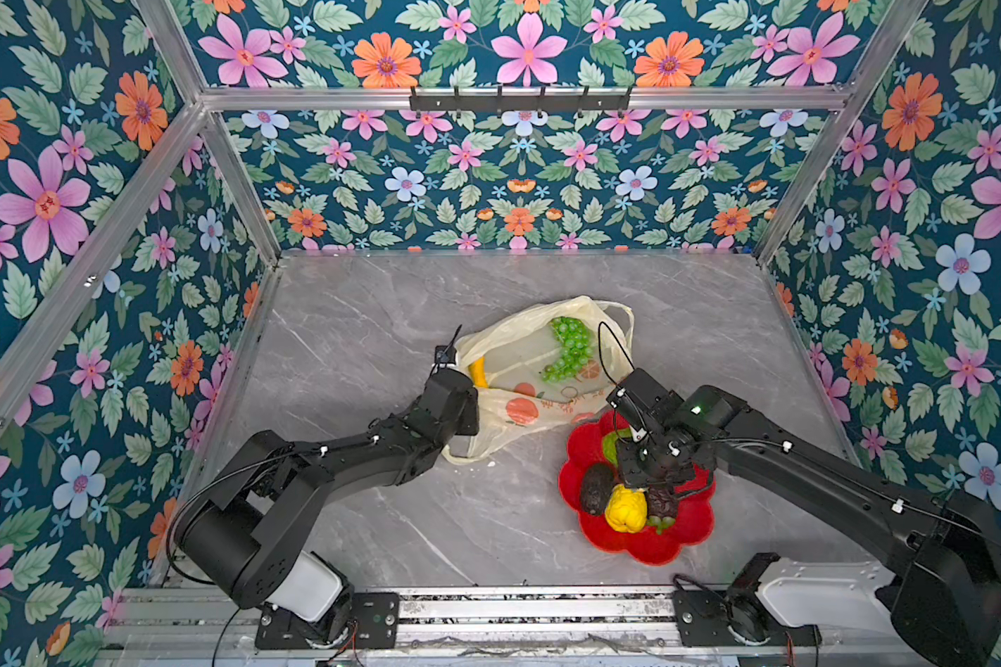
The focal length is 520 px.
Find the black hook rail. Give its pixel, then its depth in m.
(498, 104), 0.937 m
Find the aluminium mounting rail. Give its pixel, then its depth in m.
(475, 627), 0.757 m
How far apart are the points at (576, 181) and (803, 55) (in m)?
0.457
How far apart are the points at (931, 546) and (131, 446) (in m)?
1.005
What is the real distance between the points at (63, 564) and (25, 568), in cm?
6.6
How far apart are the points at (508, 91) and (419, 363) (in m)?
0.552
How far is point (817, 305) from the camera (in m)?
1.084
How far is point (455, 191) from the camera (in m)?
1.132
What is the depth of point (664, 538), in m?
0.803
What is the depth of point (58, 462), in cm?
68.1
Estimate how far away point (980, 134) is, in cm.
72.4
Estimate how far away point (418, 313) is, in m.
1.127
